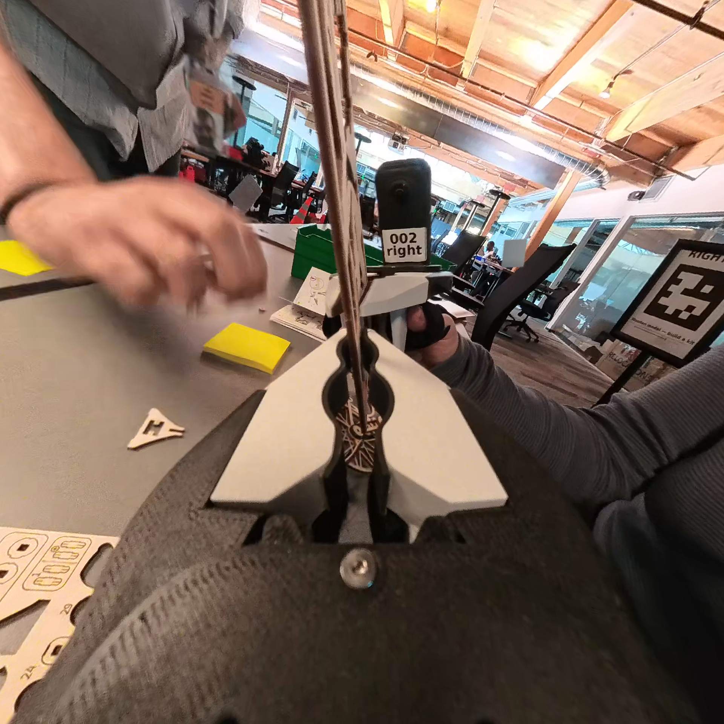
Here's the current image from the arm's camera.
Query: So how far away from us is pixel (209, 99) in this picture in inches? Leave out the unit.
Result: 26.0
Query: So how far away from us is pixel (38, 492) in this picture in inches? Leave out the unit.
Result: 6.5
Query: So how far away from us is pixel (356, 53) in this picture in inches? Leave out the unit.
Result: 194.9
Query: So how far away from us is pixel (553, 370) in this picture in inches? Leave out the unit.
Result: 149.5
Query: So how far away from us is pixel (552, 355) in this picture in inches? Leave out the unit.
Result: 179.3
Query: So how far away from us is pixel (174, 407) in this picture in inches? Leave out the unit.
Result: 9.8
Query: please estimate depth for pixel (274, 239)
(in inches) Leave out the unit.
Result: 35.6
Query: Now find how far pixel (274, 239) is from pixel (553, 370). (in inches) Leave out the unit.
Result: 155.6
